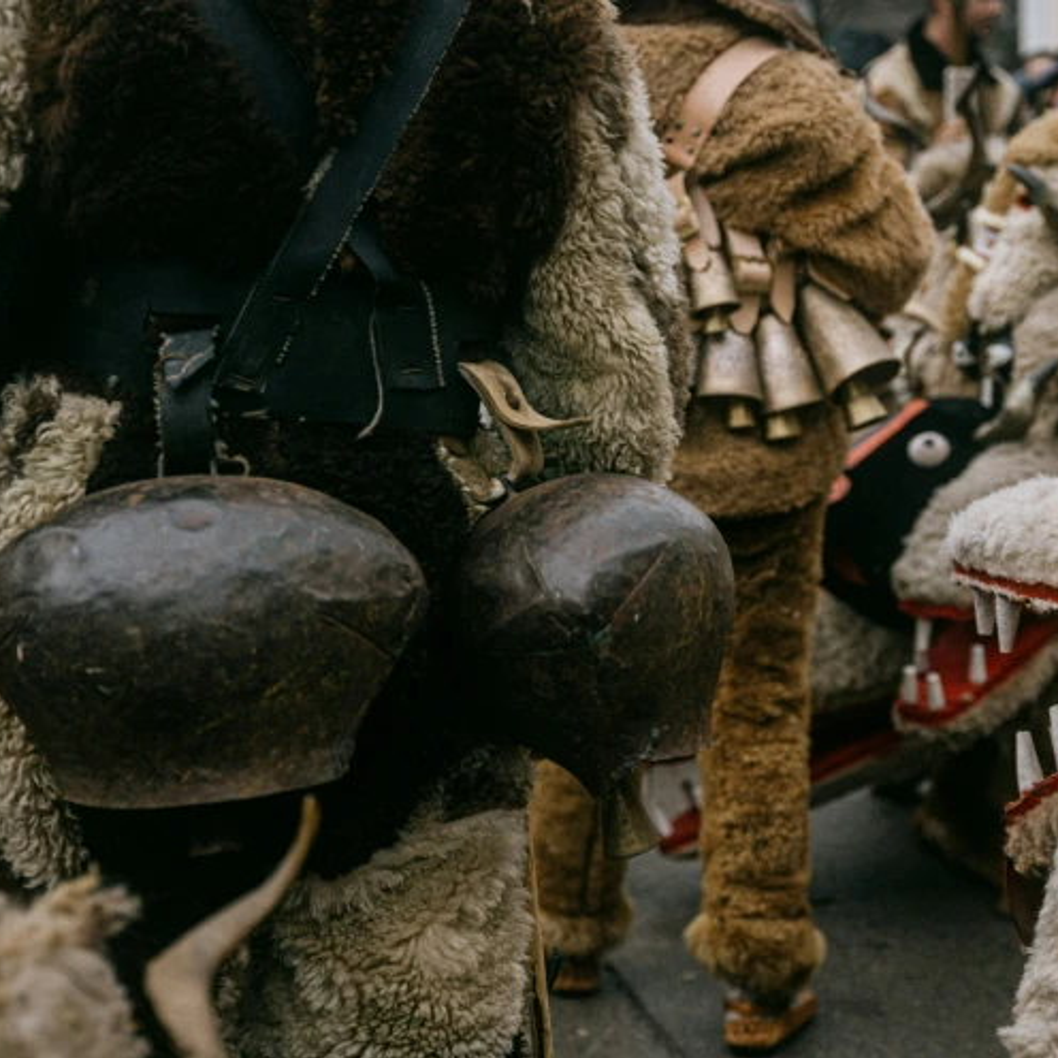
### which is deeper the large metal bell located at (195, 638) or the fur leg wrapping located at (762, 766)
The fur leg wrapping

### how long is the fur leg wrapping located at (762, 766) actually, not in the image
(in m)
0.64m

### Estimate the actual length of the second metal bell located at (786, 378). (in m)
0.15m

